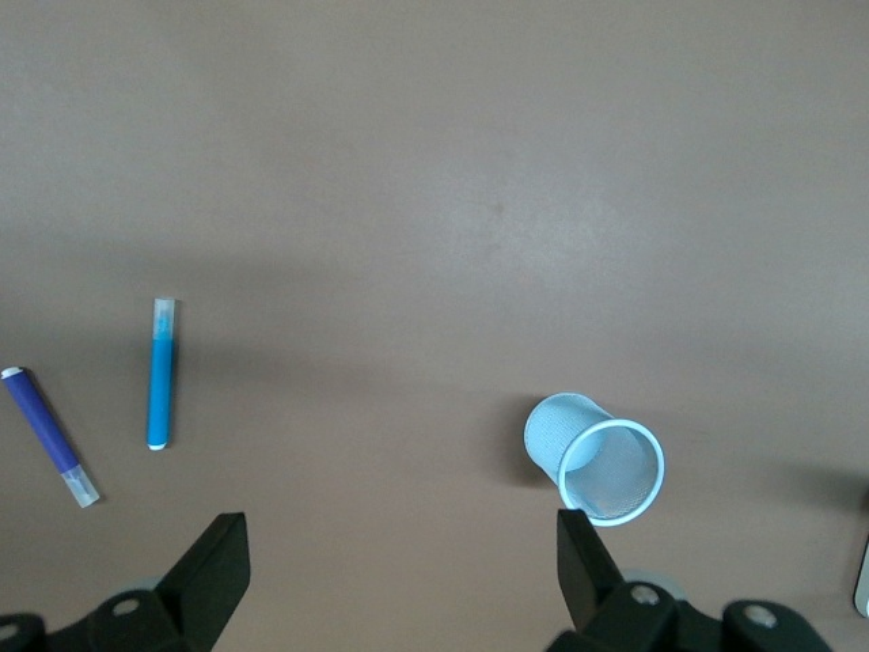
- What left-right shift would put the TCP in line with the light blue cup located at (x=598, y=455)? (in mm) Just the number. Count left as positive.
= -171
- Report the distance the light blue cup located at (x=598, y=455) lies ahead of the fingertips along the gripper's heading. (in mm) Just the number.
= 337
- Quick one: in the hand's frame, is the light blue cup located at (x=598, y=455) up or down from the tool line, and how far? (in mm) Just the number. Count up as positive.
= -105
